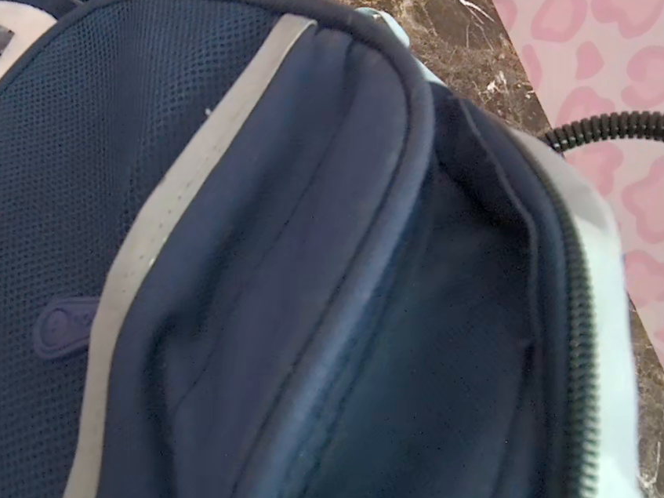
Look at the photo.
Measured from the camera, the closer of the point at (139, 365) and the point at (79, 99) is the point at (139, 365).
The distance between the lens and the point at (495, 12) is 706 mm.
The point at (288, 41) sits 123 mm from the camera.
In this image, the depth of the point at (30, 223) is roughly 126 mm.
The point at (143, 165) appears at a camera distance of 121 mm.
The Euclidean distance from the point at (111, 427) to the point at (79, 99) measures 83 mm.
